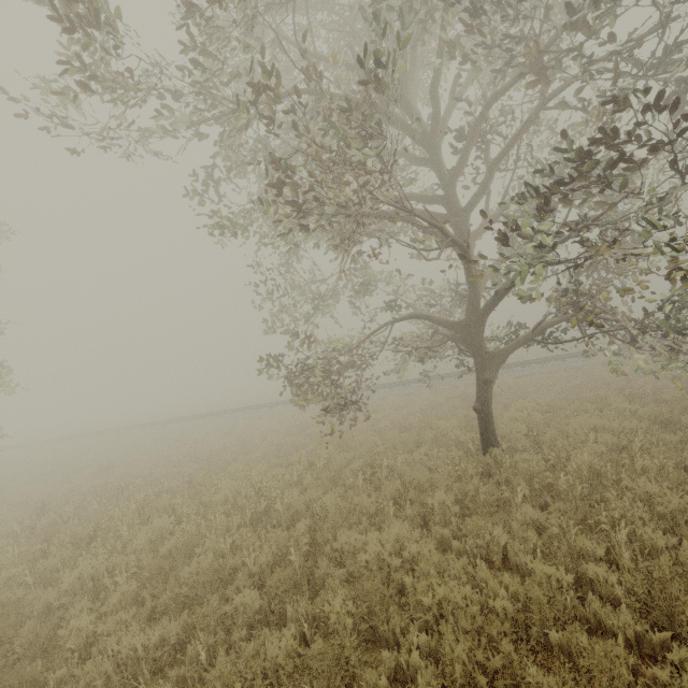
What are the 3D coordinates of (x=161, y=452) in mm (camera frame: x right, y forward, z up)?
(-9253, 17469, -5486)

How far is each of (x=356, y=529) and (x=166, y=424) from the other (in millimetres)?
24574

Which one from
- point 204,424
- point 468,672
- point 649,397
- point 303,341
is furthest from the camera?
point 204,424

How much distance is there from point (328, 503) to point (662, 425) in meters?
8.99

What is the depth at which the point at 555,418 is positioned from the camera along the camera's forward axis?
10.6m

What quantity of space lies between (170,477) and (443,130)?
1333 cm

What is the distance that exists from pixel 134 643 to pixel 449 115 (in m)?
11.9

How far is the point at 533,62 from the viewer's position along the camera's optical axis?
7.06 m

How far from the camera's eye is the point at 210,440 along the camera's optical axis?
1739 cm

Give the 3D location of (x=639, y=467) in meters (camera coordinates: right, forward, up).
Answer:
(5.56, 6.48, -2.32)

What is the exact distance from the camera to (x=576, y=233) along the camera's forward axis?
4.51m

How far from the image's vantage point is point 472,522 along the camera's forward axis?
225 inches

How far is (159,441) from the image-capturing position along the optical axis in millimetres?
19125

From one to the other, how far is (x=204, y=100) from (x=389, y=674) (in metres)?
8.70

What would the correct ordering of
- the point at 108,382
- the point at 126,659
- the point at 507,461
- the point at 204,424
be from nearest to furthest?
the point at 126,659 < the point at 507,461 < the point at 204,424 < the point at 108,382

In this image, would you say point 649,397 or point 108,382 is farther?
point 108,382

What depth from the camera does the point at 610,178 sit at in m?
4.57

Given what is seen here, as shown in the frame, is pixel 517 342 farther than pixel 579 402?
No

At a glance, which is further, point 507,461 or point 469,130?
point 469,130

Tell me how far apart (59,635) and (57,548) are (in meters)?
2.60

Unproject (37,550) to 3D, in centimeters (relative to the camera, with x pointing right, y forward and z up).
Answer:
(-644, 721, -434)

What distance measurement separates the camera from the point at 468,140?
828cm
